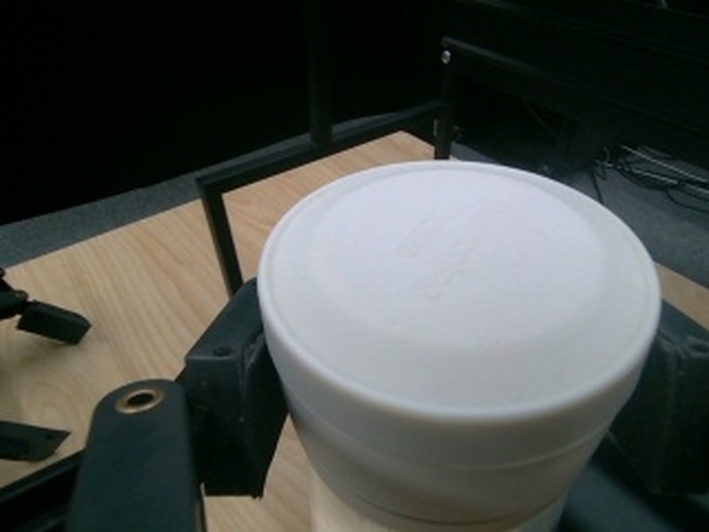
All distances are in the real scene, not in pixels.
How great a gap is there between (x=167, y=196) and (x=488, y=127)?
1.214 metres

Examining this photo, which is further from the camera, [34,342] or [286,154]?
[34,342]

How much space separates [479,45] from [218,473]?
309mm

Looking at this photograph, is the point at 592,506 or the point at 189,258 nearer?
the point at 592,506

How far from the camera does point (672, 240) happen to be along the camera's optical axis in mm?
1549

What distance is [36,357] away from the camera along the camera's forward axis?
34.7 centimetres

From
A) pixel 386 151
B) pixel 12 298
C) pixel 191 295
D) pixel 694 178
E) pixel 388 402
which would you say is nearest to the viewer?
pixel 388 402

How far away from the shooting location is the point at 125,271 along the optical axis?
0.418 m

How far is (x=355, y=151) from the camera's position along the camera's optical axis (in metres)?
0.583

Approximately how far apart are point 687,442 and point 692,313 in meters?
0.388

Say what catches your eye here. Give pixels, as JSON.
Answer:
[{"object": "jar", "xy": [459, 333]}]

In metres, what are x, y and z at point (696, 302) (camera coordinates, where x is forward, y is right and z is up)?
(0.387, 0.291, -0.031)

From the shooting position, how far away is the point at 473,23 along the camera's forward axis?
304 mm

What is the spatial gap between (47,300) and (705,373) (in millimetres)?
435

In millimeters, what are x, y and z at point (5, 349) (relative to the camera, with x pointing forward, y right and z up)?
(353, -244, -58)

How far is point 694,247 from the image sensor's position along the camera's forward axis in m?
1.522

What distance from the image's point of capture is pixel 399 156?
57.7 cm

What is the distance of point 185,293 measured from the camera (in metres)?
0.397
